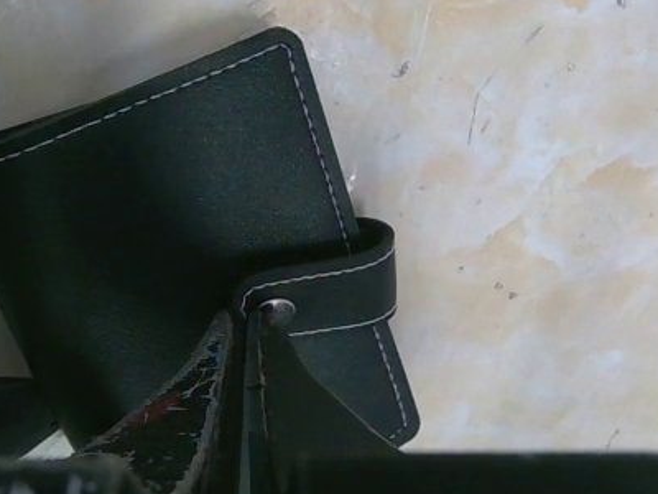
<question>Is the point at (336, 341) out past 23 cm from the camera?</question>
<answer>no</answer>
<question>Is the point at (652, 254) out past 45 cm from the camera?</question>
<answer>no</answer>
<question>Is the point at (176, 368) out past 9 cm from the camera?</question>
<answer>yes</answer>
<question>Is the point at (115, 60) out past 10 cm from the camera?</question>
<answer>yes</answer>
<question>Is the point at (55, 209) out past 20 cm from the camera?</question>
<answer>no</answer>
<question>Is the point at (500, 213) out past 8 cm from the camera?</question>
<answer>yes</answer>
